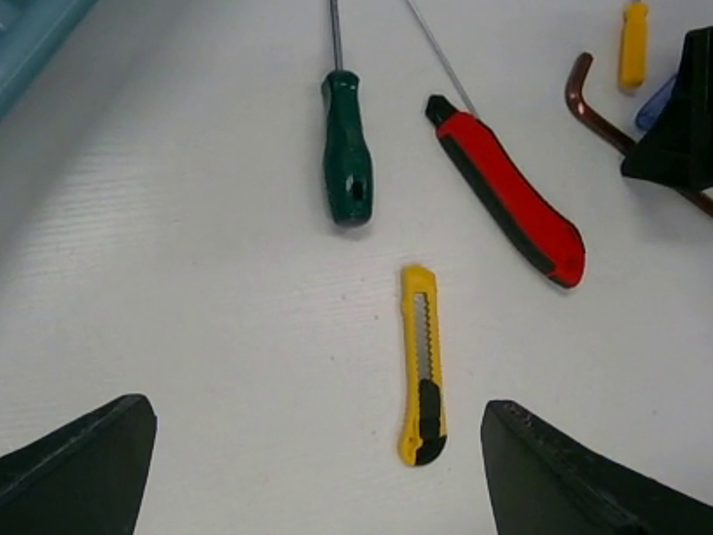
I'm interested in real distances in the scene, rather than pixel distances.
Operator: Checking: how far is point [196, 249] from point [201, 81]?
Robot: approximately 0.102 m
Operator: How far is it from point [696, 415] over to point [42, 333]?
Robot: approximately 0.460 m
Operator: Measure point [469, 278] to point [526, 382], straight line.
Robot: approximately 0.082 m
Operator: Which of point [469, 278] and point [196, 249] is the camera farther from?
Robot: point [469, 278]
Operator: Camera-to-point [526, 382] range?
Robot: approximately 0.465 m
